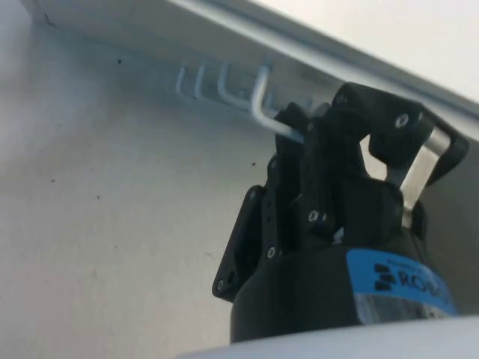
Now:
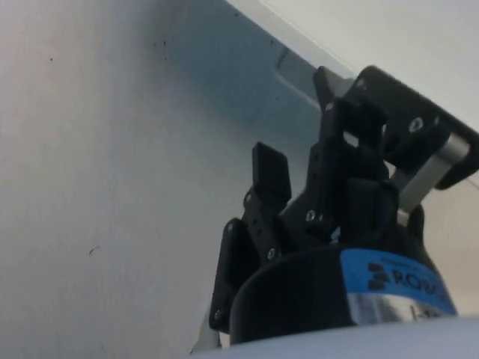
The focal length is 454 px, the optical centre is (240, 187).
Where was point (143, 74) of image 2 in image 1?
out of view
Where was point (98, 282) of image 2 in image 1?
out of view
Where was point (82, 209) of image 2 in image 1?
out of view
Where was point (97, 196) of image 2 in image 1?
out of view
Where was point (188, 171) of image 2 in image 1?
[37, 342]
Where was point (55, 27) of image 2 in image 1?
out of view
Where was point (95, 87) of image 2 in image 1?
out of view
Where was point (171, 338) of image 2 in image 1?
out of view
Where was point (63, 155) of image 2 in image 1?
out of view
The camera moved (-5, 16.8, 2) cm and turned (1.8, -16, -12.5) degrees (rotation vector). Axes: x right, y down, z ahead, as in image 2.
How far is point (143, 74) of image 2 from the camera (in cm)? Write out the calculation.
In image 1: out of view, so can't triangulate
Depth by eye ≈ 50.5 cm
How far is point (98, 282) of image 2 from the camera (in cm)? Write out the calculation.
In image 1: out of view, so can't triangulate
Depth by eye ≈ 55.1 cm
